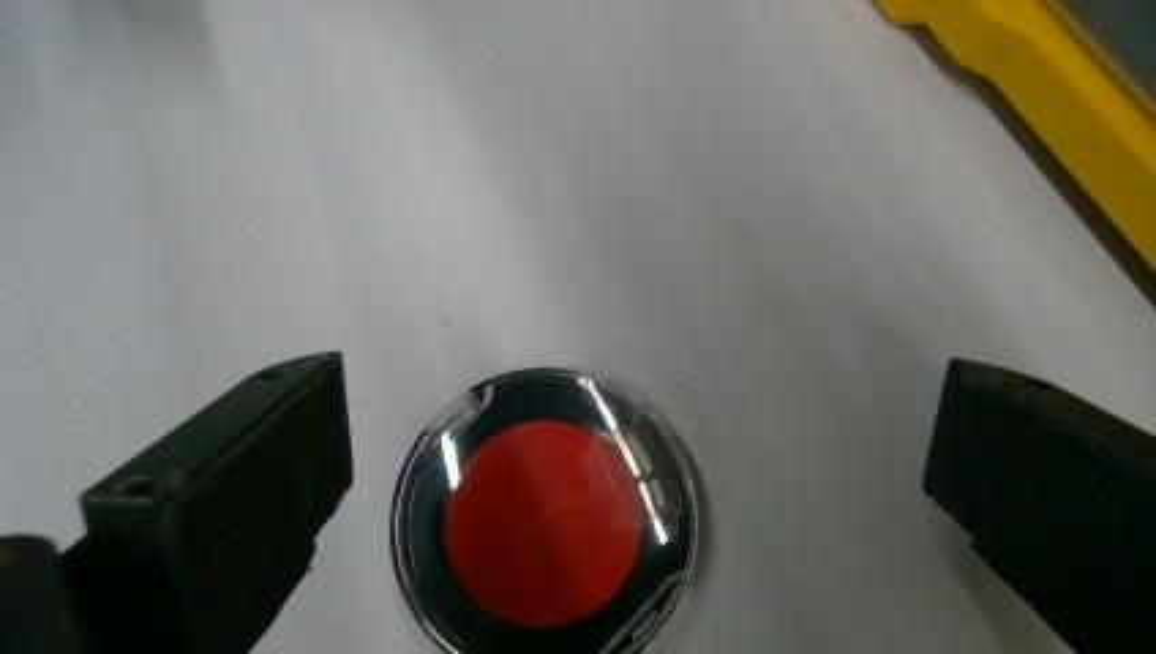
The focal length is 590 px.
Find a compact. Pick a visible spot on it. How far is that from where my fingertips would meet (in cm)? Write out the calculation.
Where the fingertips would meet: pixel (623, 372), depth ≈ 11.2 cm
Compact: pixel (546, 513), depth ≈ 11.9 cm
Ahead = object depth - fingertip depth = 11.9 - 11.2 = 0.7 cm
Right of the fingertips ≈ -1.5 cm
Down from the fingertips ≈ 2.9 cm
Total distance = sqrt(ahead^2 + right^2 + down^2) = sqrt(0.7^2 + (-1.5)^2 + 2.9^2) = 3.3 cm
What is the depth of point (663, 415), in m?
0.132
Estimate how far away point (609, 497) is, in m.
0.120
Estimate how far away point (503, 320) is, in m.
0.140
